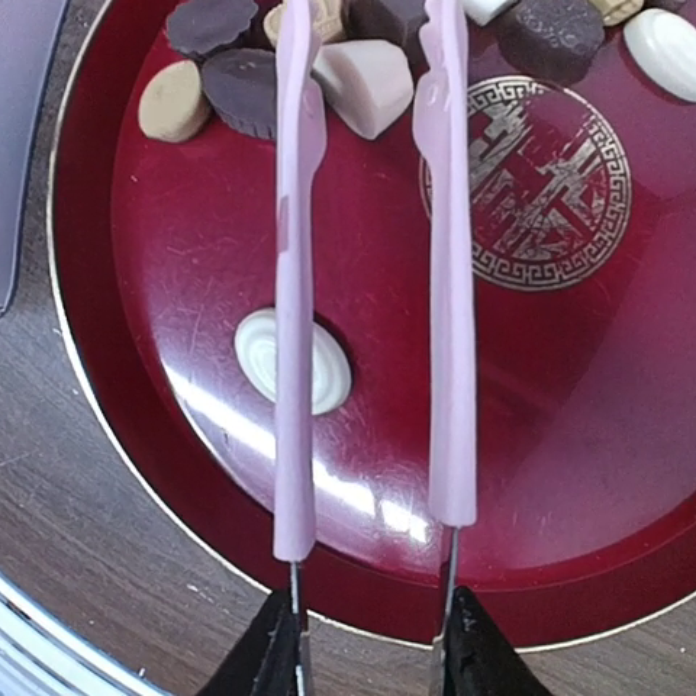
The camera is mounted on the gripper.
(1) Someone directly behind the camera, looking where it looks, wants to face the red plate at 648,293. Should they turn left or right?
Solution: Right
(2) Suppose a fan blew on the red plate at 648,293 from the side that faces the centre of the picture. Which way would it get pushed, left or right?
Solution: Right
